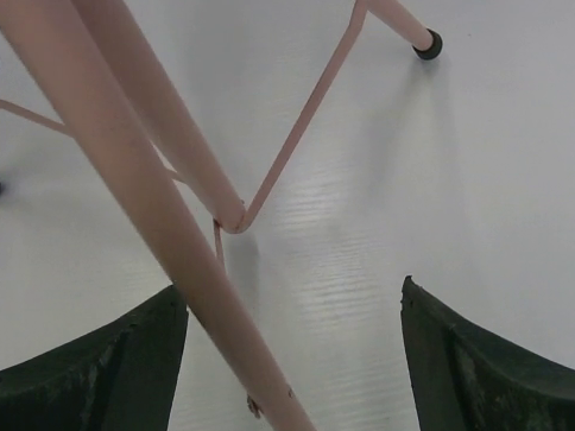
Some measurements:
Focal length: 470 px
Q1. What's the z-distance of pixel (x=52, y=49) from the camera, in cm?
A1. Roughly 8.6 centimetres.

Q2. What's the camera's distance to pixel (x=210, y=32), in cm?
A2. About 38.9 centimetres.

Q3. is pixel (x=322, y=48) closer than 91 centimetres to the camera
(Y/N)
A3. Y

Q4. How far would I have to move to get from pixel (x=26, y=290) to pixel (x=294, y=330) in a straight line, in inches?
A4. Estimated: 7.3 inches.

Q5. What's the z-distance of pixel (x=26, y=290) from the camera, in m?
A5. Close to 0.326 metres.

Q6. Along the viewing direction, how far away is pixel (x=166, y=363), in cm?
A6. 12.0 centimetres, roughly.

